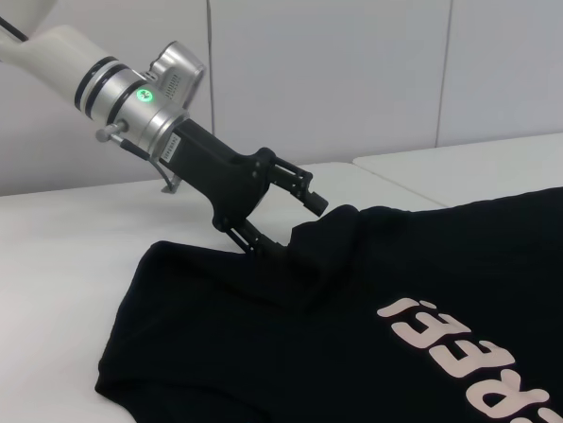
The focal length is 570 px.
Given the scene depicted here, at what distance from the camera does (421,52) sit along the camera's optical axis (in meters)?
0.918

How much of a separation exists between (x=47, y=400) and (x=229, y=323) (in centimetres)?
13.3

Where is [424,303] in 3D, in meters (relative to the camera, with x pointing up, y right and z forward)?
(-0.075, 0.116, 0.466)

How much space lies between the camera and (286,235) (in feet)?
2.001

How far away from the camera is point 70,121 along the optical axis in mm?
755

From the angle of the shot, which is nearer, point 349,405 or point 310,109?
point 349,405

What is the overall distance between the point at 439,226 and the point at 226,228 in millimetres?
245

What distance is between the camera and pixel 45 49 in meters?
0.499

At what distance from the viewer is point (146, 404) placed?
34.8 centimetres

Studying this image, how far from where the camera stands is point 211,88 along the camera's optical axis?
0.809 metres

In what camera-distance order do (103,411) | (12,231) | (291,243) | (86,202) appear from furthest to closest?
1. (86,202)
2. (12,231)
3. (291,243)
4. (103,411)

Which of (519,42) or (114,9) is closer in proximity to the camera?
(114,9)

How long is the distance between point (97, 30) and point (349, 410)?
0.588 meters

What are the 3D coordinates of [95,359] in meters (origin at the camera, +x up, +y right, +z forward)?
(-0.101, -0.127, 0.397)

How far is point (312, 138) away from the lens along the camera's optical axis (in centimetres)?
89.6

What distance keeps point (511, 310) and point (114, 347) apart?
30.4cm

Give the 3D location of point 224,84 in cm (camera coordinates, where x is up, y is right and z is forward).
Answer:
(18.0, -8.1, 81.5)

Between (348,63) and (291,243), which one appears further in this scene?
(348,63)

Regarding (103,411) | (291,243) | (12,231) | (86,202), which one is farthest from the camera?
(86,202)

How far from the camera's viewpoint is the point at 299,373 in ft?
1.235

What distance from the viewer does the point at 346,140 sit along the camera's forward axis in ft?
3.021

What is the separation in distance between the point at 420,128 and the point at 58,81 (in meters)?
0.634

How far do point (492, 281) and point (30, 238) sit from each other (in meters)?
0.452
